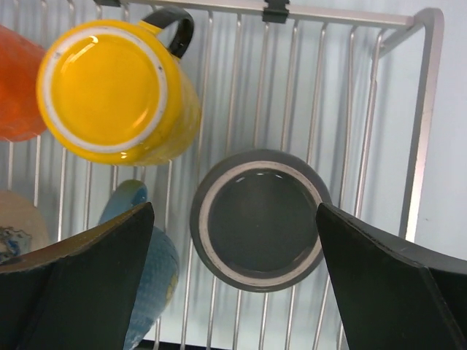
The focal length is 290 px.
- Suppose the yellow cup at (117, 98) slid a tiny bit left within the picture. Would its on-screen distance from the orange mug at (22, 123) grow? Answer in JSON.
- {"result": "no"}
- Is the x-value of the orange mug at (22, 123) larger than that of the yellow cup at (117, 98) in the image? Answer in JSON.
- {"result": "no"}
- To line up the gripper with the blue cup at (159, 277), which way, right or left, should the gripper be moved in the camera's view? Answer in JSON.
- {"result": "left"}
